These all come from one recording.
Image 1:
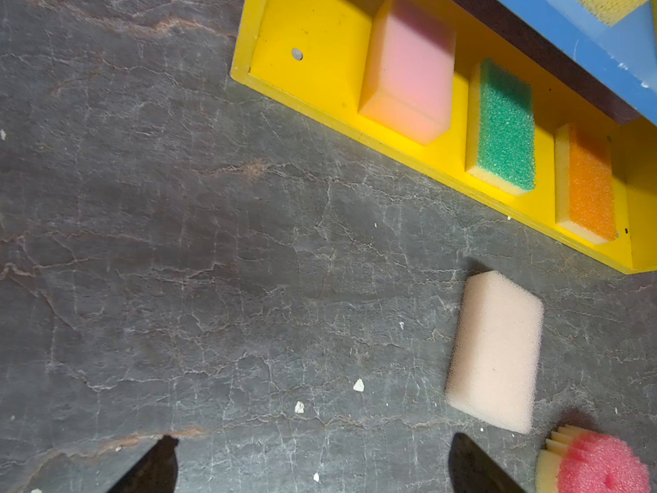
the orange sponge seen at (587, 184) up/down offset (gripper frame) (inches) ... 0.3 up
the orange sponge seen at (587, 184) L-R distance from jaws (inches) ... 12.1 to the right
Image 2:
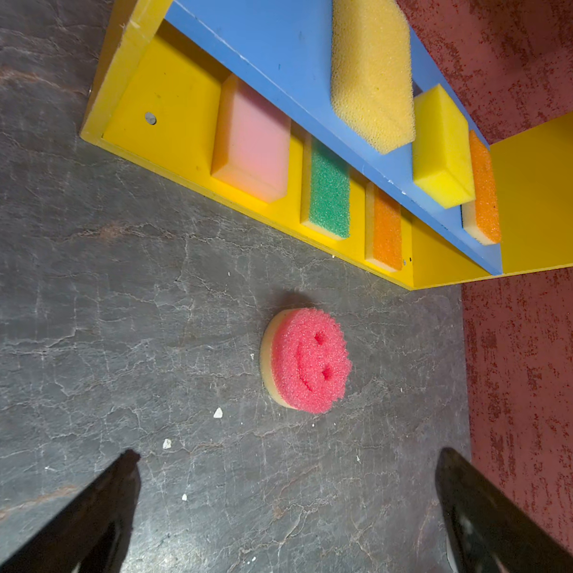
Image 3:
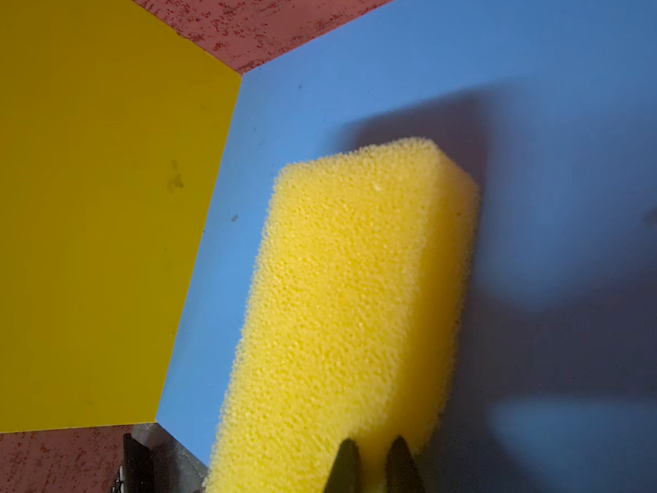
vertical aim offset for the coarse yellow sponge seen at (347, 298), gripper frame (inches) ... 1.2 up
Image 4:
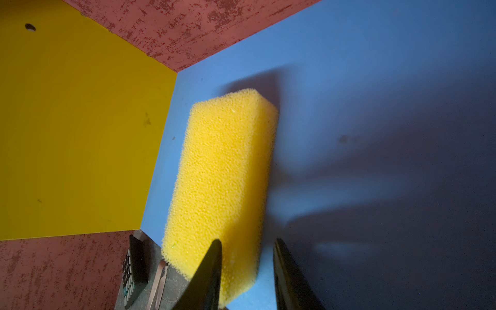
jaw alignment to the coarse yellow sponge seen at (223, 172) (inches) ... 0.5 to the left / 1.2 up
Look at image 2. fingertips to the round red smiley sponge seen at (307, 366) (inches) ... 9.2
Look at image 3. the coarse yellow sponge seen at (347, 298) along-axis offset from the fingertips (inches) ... 0.9
